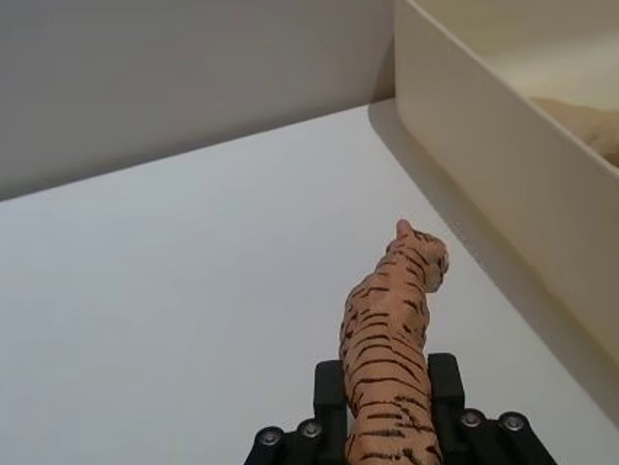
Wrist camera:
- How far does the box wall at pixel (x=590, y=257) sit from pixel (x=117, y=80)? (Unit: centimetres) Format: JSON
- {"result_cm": 22}
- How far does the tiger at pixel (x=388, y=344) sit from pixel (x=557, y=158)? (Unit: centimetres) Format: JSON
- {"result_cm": 9}
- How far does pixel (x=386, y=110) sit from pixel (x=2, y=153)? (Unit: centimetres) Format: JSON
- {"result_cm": 20}
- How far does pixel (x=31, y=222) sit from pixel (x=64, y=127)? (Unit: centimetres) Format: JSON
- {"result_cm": 6}
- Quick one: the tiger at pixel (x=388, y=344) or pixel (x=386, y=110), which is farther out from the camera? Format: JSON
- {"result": "pixel (x=386, y=110)"}
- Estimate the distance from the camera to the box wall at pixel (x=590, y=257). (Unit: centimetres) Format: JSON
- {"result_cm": 19}
